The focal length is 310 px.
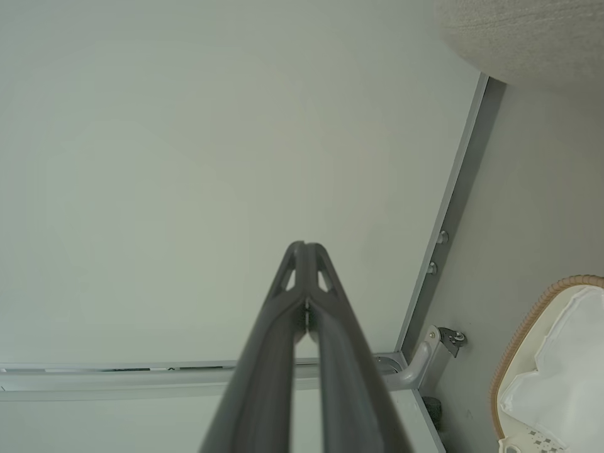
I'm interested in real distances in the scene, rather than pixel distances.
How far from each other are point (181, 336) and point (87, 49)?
0.67 metres

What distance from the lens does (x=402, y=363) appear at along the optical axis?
90.5 cm

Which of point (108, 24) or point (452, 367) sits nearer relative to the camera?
point (108, 24)

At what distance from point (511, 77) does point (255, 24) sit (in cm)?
40.7

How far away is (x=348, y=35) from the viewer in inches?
20.85

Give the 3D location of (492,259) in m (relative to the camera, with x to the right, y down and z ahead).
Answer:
(0.402, 0.070, 0.649)

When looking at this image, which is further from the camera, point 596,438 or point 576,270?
point 576,270

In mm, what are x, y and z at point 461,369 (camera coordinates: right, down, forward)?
(385, 345, 742)

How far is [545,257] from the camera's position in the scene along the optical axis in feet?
1.73

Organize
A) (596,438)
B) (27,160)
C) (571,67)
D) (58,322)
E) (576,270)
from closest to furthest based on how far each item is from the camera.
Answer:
(571,67)
(596,438)
(576,270)
(27,160)
(58,322)

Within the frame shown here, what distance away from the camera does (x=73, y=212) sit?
2.019 feet

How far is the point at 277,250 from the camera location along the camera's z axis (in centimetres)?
71.9

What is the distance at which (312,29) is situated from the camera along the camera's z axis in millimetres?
520

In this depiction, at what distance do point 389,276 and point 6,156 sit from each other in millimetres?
857

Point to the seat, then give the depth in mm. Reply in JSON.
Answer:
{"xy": [573, 38], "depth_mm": 177}

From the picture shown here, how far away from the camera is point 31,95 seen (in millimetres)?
509

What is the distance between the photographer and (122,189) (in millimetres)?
608

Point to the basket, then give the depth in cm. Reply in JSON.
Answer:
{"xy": [529, 327], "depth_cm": 39.5}

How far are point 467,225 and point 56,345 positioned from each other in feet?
3.57
